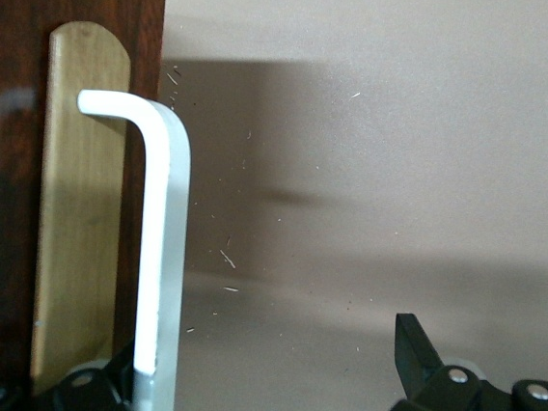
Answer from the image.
(1) By how much, and which way, is the white loop handle at (161, 237) off to the side of the gripper? Reply in plain English.
Solution: It comes to 33 millimetres left.
(2) Seen from my wrist camera, is the white loop handle at (161, 237) above or below my line, and how far? Reply in plain English.
Solution: Looks like 51 millimetres up.
